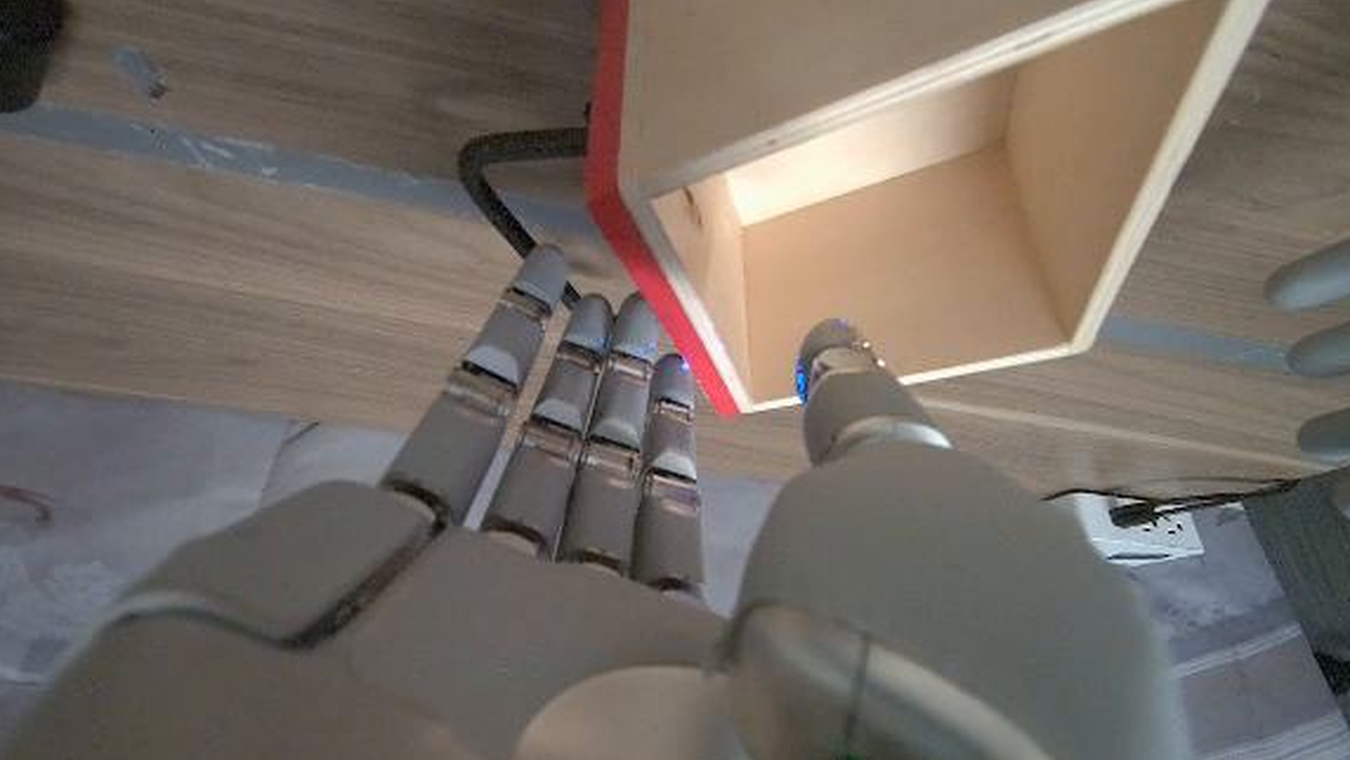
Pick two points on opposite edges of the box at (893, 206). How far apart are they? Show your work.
Real size: about 13.0 cm
Opposite edges: (591, 206), (1160, 206)
Size in the image = 1160 - 591 = 569 px
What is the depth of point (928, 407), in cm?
38.2
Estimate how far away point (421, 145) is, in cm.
21.5
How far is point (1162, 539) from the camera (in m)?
0.502
